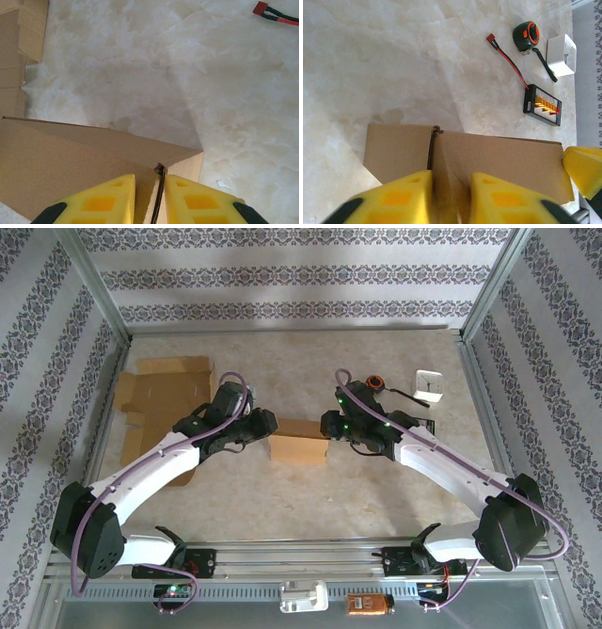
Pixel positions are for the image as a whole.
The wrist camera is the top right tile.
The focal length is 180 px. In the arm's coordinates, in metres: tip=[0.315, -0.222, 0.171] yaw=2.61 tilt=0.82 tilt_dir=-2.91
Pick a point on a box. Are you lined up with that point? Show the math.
Box: at (504, 158)
Going straight down, the gripper lands at: (451, 180)
Gap right in the image ≈ 0.041 m
Gap up in the image ≈ 0.007 m
Image right, in the arm's axes = (cos(yaw), sin(yaw)) = (cos(2.61), sin(2.61)) = (-0.862, 0.507)
Image up, in the arm's axes = (-sin(yaw), cos(yaw)) = (-0.507, -0.862)
Move = gap right × image right + gap up × image up = 0.041 × (-0.862, 0.507) + 0.007 × (-0.507, -0.862) = (-0.039, 0.015) m
Target = tip + move = (0.315, -0.222) + (-0.039, 0.015) = (0.276, -0.207) m
Distance to move = √((-0.039)² + 0.015²) = 0.042 m
Lined up (within 0.02 m)? 0.042 ≥ 0.02, so no
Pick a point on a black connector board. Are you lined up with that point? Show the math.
Black connector board: at (543, 104)
Going straight down, the gripper lands at: (451, 180)
Gap right in the image ≈ 0.355 m
Gap up in the image ≈ 0.080 m
Image right, in the arm's axes = (cos(yaw), sin(yaw)) = (cos(2.61), sin(2.61)) = (-0.862, 0.507)
Image up, in the arm's axes = (-sin(yaw), cos(yaw)) = (-0.507, -0.862)
Move = gap right × image right + gap up × image up = 0.355 × (-0.862, 0.507) + 0.080 × (-0.507, -0.862) = (-0.347, 0.111) m
Target = tip + move = (0.315, -0.222) + (-0.347, 0.111) = (-0.032, -0.111) m
Distance to move = √((-0.347)² + 0.111²) = 0.364 m
Lined up (within 0.02 m)? 0.364 ≥ 0.02, so no
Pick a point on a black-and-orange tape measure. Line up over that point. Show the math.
Black-and-orange tape measure: at (525, 36)
Going straight down, the gripper lands at: (451, 180)
Gap right in the image ≈ 0.280 m
Gap up in the image ≈ 0.214 m
Image right, in the arm's axes = (cos(yaw), sin(yaw)) = (cos(2.61), sin(2.61)) = (-0.862, 0.507)
Image up, in the arm's axes = (-sin(yaw), cos(yaw)) = (-0.507, -0.862)
Move = gap right × image right + gap up × image up = 0.280 × (-0.862, 0.507) + 0.214 × (-0.507, -0.862) = (-0.350, -0.043) m
Target = tip + move = (0.315, -0.222) + (-0.350, -0.043) = (-0.035, -0.265) m
Distance to move = √((-0.350)² + (-0.043)²) = 0.353 m
Lined up to begin with (within 0.02 m)? 0.353 ≥ 0.02, so no
